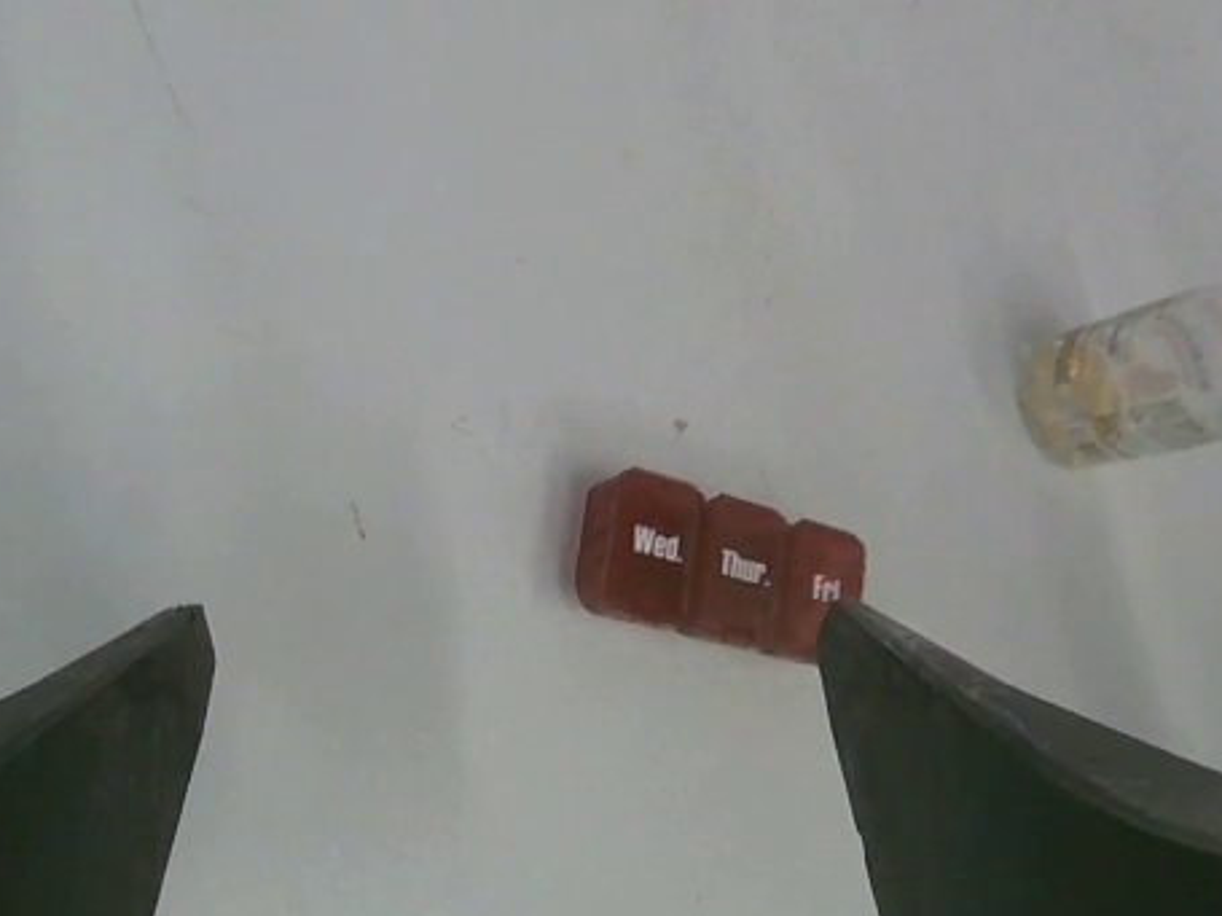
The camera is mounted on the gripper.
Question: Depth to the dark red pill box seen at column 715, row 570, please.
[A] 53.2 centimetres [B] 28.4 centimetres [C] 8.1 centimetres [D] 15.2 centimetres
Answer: B

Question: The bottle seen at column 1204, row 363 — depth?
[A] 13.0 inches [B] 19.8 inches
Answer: A

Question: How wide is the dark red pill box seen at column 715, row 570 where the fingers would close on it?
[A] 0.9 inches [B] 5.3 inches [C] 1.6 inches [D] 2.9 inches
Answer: C

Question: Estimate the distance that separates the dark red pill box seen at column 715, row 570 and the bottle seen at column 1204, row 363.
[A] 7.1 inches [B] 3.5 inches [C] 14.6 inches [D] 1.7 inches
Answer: A

